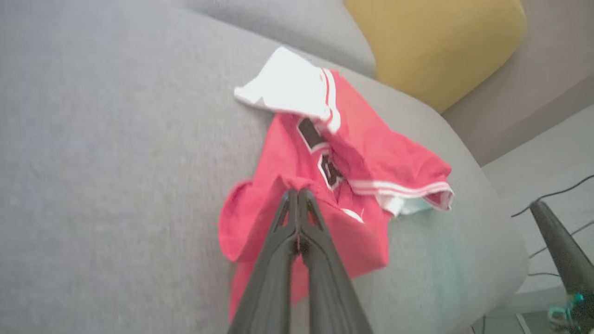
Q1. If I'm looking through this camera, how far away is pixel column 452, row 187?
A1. Approx. 39.8 cm.

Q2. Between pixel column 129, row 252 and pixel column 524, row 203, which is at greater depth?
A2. Pixel column 524, row 203.

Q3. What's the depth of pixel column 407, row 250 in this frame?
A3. Approx. 26.5 cm.

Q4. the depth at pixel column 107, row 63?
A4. Approx. 20.3 cm.

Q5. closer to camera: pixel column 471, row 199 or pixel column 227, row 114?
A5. Pixel column 227, row 114.

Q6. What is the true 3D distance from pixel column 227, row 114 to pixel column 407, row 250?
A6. Approx. 25.4 cm.

